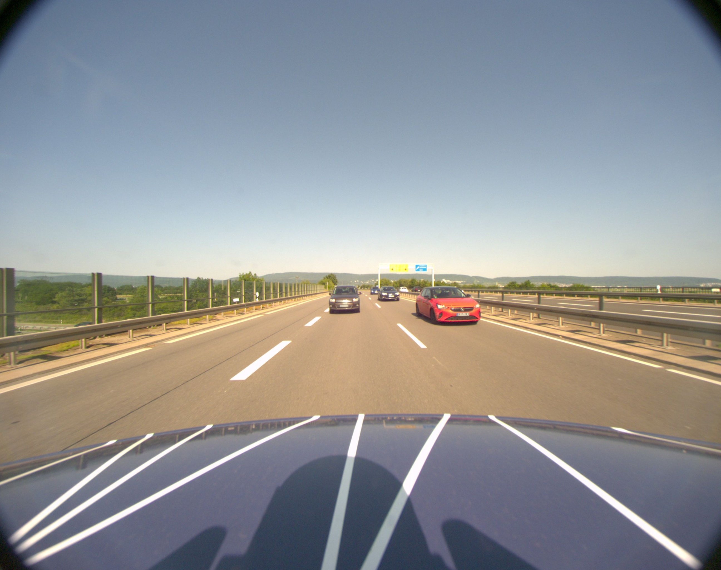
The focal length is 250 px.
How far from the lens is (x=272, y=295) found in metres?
23.7

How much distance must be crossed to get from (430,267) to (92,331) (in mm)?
70857

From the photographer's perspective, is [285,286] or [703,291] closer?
[703,291]

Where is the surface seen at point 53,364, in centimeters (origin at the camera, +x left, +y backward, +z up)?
(701, -576, -173)

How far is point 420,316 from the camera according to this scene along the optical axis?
38.4 feet

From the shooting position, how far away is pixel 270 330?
1015 centimetres

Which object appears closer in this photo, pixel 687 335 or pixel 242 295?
pixel 687 335

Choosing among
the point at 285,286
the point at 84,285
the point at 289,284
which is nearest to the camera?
the point at 84,285

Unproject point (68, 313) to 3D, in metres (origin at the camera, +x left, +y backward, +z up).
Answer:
(8.34, -7.19, -0.74)

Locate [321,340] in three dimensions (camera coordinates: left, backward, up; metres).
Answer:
(1.28, -8.01, -1.65)

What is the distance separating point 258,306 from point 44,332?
33.6 feet

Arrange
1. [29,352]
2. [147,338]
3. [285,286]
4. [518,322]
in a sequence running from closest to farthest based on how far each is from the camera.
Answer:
[29,352] → [147,338] → [518,322] → [285,286]

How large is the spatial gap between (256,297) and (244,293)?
1.74m

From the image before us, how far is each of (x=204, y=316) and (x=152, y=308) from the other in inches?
69.8

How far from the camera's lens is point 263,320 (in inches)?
530

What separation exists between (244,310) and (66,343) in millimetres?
9877

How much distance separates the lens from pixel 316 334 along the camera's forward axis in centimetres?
894

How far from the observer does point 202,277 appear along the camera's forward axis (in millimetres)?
67039

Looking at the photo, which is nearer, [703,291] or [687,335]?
[687,335]

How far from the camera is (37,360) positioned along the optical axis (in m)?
5.98

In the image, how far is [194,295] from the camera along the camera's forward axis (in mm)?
12730

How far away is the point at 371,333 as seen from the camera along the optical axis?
29.7 feet

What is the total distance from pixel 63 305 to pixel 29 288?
90 centimetres
